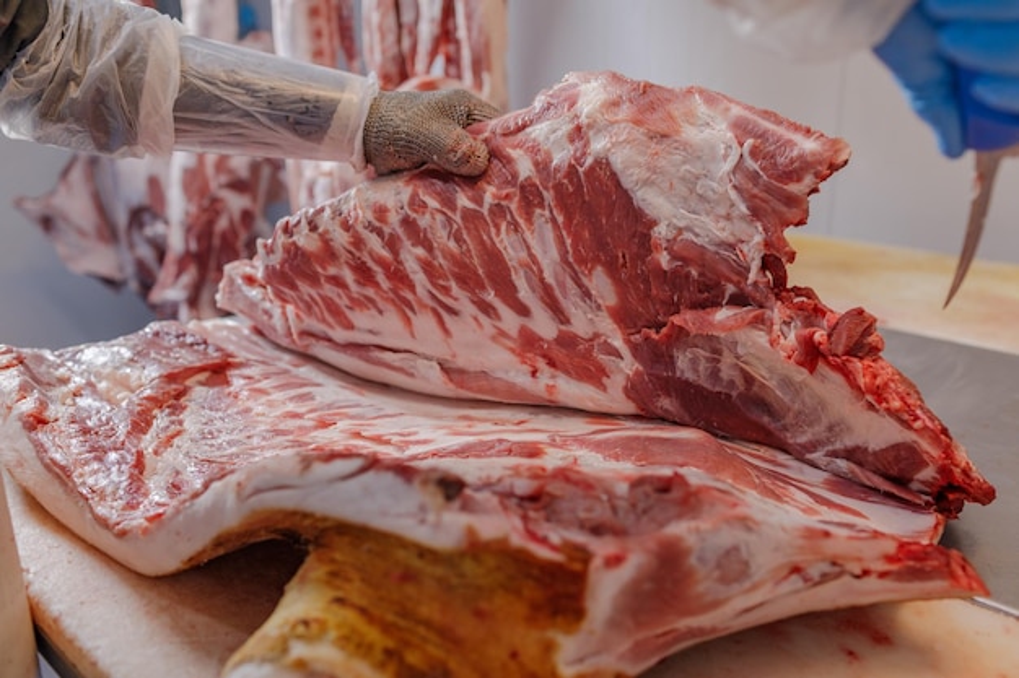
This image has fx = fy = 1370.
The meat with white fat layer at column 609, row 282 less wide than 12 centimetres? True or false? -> false
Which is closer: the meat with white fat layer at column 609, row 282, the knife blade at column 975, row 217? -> knife blade
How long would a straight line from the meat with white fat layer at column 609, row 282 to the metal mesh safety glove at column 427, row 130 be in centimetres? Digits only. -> 21.9
